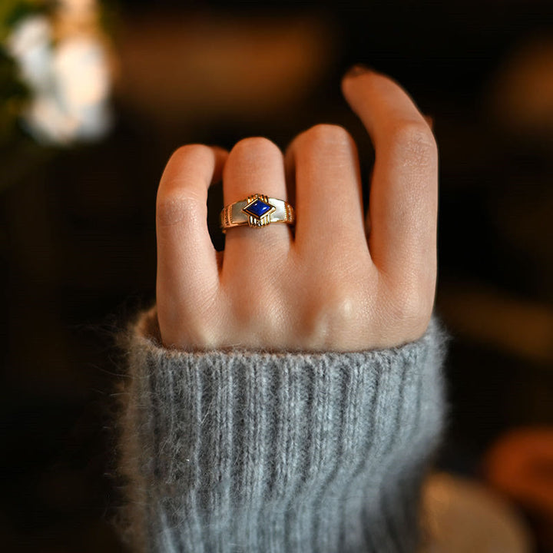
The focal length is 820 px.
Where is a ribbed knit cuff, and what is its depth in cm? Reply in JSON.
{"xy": [279, 447], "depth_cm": 22.1}
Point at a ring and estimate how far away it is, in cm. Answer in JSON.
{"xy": [256, 212], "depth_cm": 22.3}
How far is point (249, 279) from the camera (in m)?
0.22
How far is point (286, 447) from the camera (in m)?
0.22
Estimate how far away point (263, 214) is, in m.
0.22
